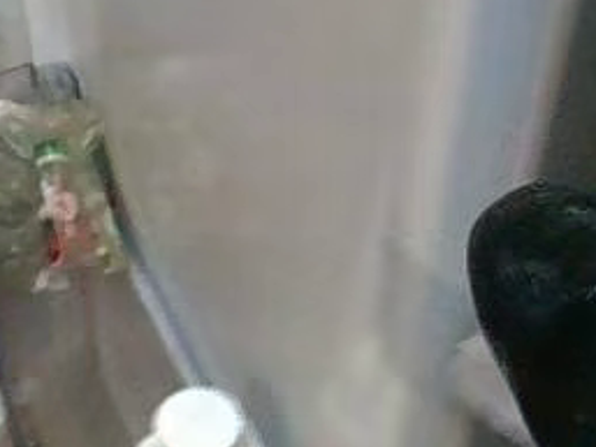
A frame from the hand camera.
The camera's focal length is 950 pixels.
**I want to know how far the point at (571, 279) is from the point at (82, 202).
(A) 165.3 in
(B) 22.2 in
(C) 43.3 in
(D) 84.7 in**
(B) 22.2 in

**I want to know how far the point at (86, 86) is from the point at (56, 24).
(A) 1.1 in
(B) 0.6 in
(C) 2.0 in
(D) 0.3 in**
(C) 2.0 in

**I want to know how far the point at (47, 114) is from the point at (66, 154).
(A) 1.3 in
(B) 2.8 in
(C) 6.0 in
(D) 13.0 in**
(A) 1.3 in

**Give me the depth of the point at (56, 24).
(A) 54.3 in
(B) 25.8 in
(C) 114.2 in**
(B) 25.8 in

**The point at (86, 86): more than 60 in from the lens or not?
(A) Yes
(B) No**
(B) No

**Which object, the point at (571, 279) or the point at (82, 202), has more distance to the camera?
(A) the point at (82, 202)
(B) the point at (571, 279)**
(A) the point at (82, 202)

